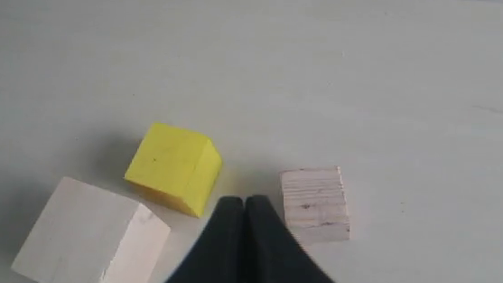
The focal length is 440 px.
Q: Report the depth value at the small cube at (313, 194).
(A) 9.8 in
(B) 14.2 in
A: (B)
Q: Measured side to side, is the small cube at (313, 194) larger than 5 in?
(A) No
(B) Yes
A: (A)
